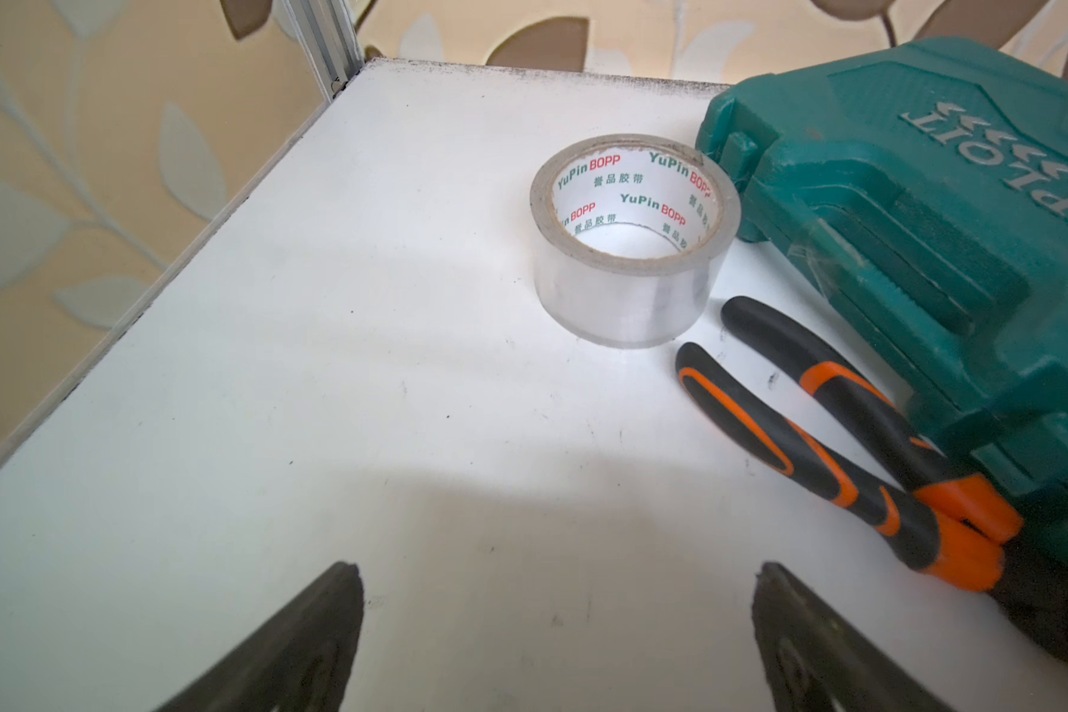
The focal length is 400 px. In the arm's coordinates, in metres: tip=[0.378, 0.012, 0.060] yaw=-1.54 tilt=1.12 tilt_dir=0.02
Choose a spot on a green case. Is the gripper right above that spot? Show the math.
Green case: pixel (953, 248)
Going straight down, the gripper lands at: (555, 609)
Offset right in the image ~ 0.163 m
Offset up in the image ~ 0.114 m
Image right, in the arm's axes = (cos(yaw), sin(yaw)) = (cos(-1.54), sin(-1.54)) = (0.031, -1.000)
Image up, in the arm's axes = (-sin(yaw), cos(yaw)) = (1.000, 0.031)
Move = offset right * image right + offset up * image up = 0.163 * (0.031, -1.000) + 0.114 * (1.000, 0.031) = (0.119, -0.159) m
Goal = tip + move = (0.378, 0.012) + (0.119, -0.159) = (0.497, -0.147) m
Distance to move = sqrt(0.119**2 + (-0.159)**2) = 0.199 m
Lined up (within 0.02 m)? 0.199 >= 0.02, so no
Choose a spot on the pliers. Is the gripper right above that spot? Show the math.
Pliers: pixel (878, 423)
Going straight down, the gripper lands at: (555, 609)
Offset right in the image ~ 0.124 m
Offset up in the image ~ 0.056 m
Image right, in the arm's axes = (cos(yaw), sin(yaw)) = (cos(-1.54), sin(-1.54)) = (0.031, -1.000)
Image up, in the arm's axes = (-sin(yaw), cos(yaw)) = (1.000, 0.031)
Move = offset right * image right + offset up * image up = 0.124 * (0.031, -1.000) + 0.056 * (1.000, 0.031) = (0.060, -0.122) m
Goal = tip + move = (0.378, 0.012) + (0.060, -0.122) = (0.438, -0.110) m
Distance to move = sqrt(0.060**2 + (-0.122)**2) = 0.136 m
Lined up (within 0.02 m)? 0.136 >= 0.02, so no
